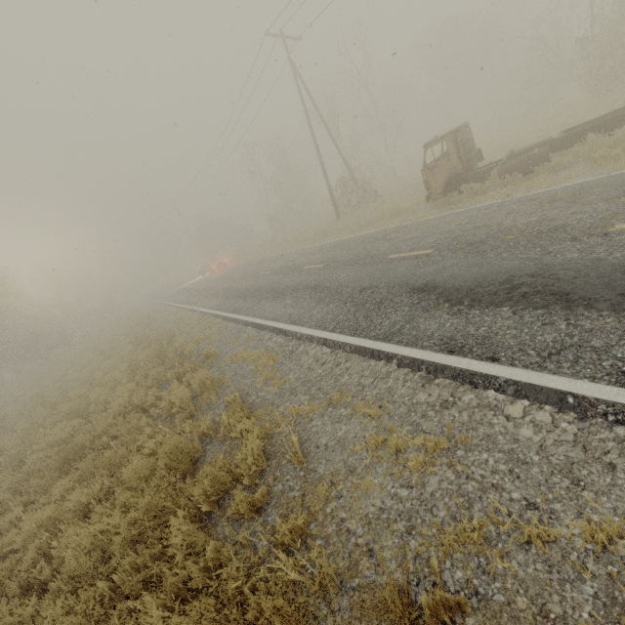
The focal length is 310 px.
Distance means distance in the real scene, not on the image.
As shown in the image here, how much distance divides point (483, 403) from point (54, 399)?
16.0 metres

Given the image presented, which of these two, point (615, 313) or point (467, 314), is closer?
point (615, 313)

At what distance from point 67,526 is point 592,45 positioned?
28.0 m

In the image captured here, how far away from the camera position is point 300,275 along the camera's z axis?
1250 cm

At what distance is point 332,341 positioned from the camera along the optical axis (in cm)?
646

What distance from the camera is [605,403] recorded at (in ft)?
9.32

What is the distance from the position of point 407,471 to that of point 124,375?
41.5 ft

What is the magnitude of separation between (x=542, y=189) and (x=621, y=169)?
157cm

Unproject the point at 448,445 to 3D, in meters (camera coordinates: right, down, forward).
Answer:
(1.44, 1.41, 3.31)

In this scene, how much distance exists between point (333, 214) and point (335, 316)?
73.5 ft

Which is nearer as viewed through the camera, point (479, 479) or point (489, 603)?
point (489, 603)

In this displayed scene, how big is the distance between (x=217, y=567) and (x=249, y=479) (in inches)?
36.5

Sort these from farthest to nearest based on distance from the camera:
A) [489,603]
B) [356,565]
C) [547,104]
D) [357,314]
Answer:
[547,104], [357,314], [356,565], [489,603]

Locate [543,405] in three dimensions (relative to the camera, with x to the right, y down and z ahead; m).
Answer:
(2.36, 0.95, 3.19)

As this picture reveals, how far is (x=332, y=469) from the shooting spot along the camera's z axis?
3768mm

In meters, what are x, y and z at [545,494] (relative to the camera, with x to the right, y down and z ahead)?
(1.91, 1.49, 2.56)

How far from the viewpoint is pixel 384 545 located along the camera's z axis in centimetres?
278

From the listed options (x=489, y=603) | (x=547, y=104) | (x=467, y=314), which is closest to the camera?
(x=489, y=603)

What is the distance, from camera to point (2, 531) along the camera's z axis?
577 cm

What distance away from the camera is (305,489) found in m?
3.69

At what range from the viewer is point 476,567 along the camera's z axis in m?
2.35

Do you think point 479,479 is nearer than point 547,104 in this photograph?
Yes

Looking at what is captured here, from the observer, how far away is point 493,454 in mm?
3035
